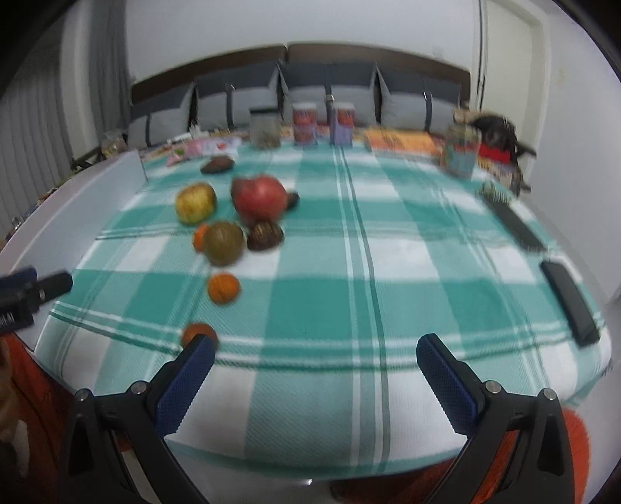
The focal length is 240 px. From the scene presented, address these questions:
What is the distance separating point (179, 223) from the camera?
1.066ft

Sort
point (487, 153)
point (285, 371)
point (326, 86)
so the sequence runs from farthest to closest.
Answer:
point (326, 86) > point (487, 153) > point (285, 371)

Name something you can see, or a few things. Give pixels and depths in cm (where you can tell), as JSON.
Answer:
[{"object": "yellow apple", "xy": [195, 204], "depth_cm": 29.4}, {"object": "dark brown fruit", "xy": [265, 235], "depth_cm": 26.5}, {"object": "red apple", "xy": [259, 201], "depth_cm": 27.0}, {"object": "green-brown round fruit", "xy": [224, 243], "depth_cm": 23.2}, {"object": "orange book", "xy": [399, 141], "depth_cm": 56.8}, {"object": "clear jar", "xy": [265, 130]}]

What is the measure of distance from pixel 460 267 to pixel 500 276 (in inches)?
2.54

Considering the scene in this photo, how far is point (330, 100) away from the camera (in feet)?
3.674

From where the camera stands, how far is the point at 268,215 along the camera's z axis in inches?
11.10

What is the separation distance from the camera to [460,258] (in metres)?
0.261

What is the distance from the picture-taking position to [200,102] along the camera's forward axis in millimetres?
1123

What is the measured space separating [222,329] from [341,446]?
138 mm

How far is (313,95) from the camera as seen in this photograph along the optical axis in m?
1.109

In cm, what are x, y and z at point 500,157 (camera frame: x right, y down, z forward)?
(104.1, -61.1, 92.8)

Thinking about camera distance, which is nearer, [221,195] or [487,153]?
[221,195]

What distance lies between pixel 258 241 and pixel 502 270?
316 millimetres

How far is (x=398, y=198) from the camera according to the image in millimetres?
369

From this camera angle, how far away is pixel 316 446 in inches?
5.10

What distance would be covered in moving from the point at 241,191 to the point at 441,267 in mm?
260

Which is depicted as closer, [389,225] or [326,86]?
[389,225]

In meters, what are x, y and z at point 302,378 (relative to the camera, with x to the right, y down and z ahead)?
(-0.009, 0.085, 0.166)
